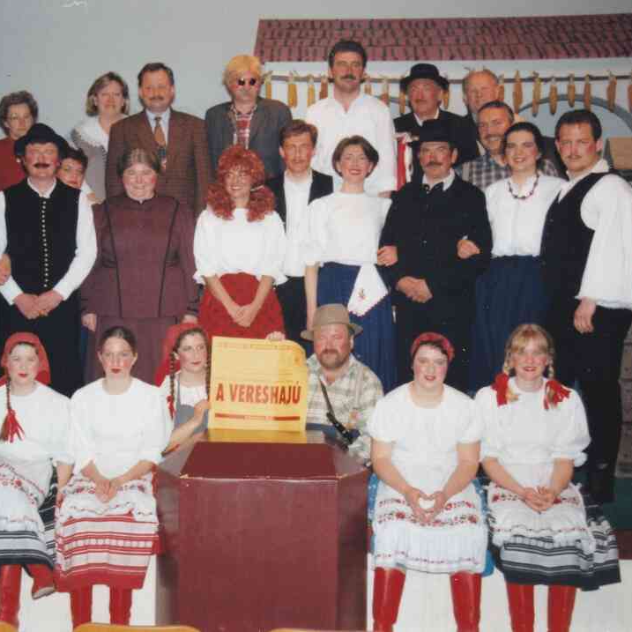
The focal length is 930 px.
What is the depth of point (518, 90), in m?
6.871
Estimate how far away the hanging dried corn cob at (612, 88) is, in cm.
674.2
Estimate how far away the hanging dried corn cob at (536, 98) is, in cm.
684.8
